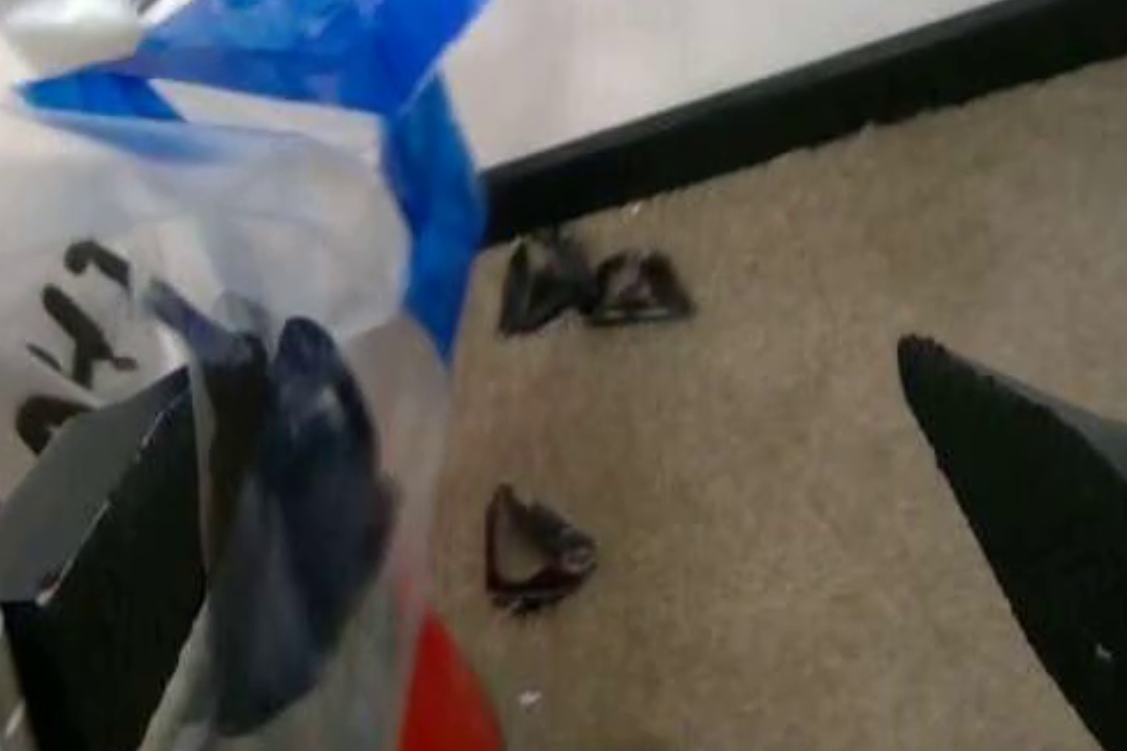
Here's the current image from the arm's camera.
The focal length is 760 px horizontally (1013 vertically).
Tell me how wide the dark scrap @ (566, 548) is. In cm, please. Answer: 6.2
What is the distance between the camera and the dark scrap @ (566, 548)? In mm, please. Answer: 435
